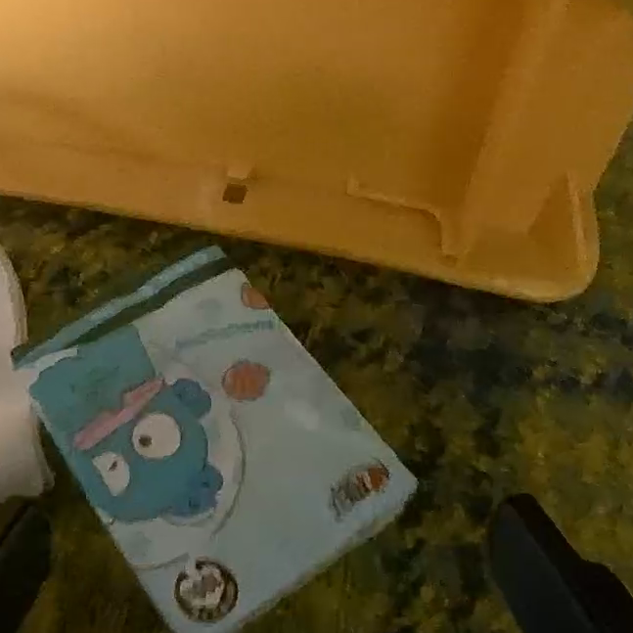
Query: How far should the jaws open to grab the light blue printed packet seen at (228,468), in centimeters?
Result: 4.9 cm
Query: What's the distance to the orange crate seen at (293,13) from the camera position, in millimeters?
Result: 107 mm
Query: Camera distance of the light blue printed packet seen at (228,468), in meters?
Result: 0.103 m
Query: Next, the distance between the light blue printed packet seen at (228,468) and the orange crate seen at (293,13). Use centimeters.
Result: 8.7 cm
